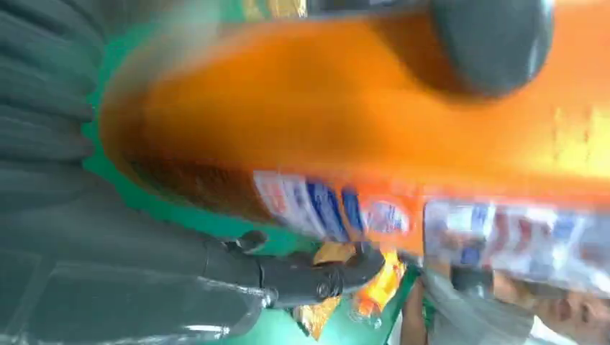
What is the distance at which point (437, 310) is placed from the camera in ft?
2.677

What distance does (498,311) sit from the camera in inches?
28.44

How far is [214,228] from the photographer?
11.70 inches

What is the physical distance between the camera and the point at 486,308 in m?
0.732

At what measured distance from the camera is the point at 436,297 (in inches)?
31.52

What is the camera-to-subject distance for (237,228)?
322mm
